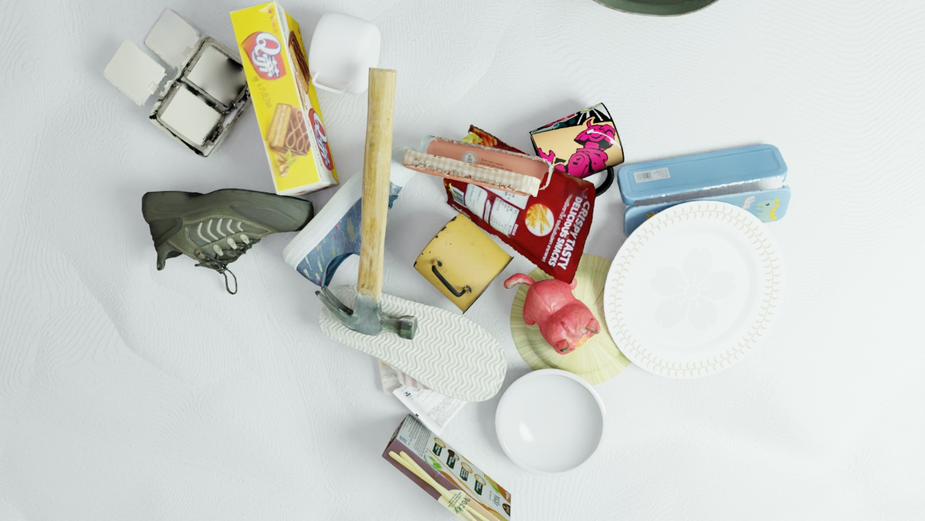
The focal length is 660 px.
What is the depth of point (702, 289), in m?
0.858
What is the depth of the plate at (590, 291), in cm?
89.2
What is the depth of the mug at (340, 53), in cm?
85.1
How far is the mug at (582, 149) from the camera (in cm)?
85.7
